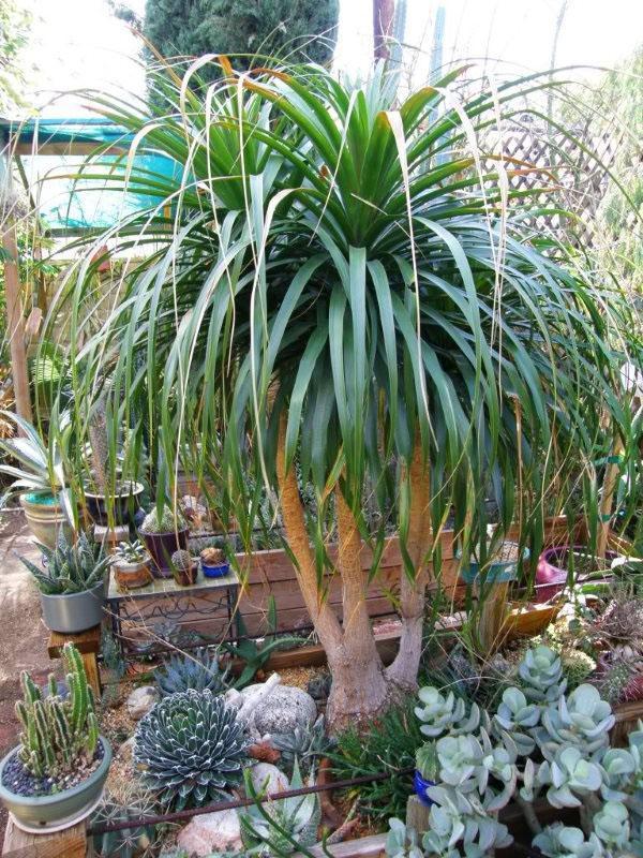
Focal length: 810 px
<question>Length of the plant pot saucer at (60,823)?</question>
<answer>About 20 cm, I think.</answer>
<question>Next: the ceramic planter at (557,568) or the metal rod at (241,801), which is closer to the camera?</question>
<answer>The closer one is the metal rod.</answer>
<question>Distance between the metal rod at (241,801) and the ceramic planter at (557,568) please</question>
<answer>I'd say 157 cm.</answer>
<question>What's the succulent leaf rosette at (191,748)'s width?</question>
<answer>Just about 30 cm.</answer>
<question>Give an estimate of the distance between the plant pot saucer at (60,823) and the large stone at (283,710).</question>
<answer>About 77 cm, straight-line.</answer>
